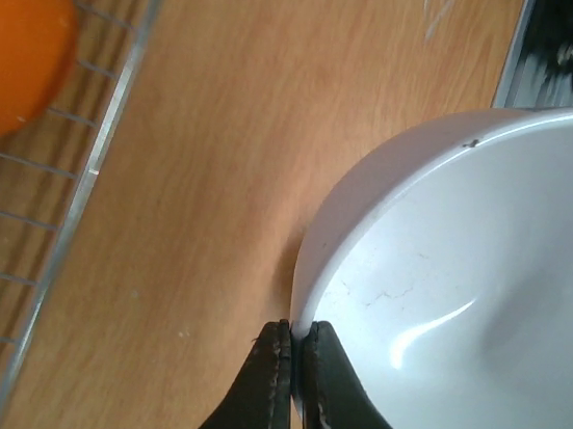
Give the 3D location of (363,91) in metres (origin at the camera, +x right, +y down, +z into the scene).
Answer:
(0.057, -0.091, 0.296)

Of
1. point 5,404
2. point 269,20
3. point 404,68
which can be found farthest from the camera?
point 404,68

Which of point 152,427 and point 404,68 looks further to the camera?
point 404,68

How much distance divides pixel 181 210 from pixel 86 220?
5.5 centimetres

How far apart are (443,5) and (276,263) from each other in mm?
245

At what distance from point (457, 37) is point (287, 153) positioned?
17.5 centimetres

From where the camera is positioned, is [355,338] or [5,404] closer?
[355,338]

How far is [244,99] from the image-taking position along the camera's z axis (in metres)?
0.271

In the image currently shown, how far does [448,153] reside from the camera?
3.05 inches

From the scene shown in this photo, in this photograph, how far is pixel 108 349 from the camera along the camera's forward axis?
246 mm

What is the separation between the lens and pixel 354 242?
0.080 meters

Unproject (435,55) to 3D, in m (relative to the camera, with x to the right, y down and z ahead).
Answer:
(0.118, -0.126, 0.314)

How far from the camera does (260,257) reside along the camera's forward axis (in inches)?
10.74

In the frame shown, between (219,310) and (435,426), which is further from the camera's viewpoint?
(219,310)

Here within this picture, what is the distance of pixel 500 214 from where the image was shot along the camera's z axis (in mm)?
128

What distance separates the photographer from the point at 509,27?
33.6 cm

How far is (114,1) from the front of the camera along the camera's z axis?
0.815ft

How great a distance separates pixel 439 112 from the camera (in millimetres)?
315

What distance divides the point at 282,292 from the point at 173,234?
8.2 cm

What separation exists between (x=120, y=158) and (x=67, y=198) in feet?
0.125

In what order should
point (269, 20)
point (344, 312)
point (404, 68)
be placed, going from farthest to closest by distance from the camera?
point (404, 68) → point (269, 20) → point (344, 312)

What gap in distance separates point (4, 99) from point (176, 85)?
3.81 inches

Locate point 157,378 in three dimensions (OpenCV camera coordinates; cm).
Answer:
(-7.9, 10.1, 25.4)
